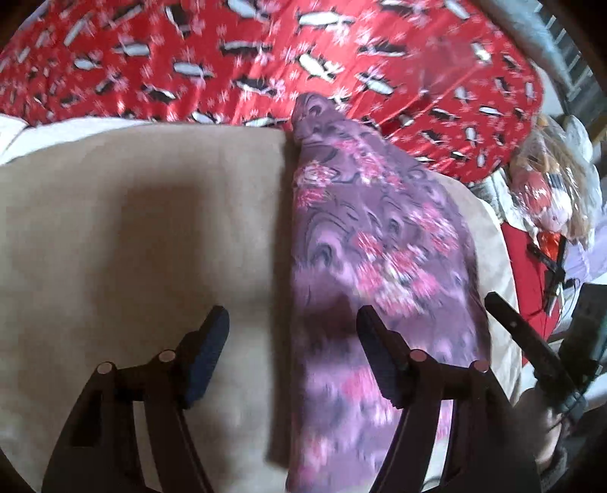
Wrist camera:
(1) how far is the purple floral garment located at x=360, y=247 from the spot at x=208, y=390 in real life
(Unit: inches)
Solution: 4.5 inches
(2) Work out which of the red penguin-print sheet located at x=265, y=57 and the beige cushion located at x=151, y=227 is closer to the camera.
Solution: the beige cushion
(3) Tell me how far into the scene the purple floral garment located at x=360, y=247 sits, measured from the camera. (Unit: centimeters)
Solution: 13.2 centimeters
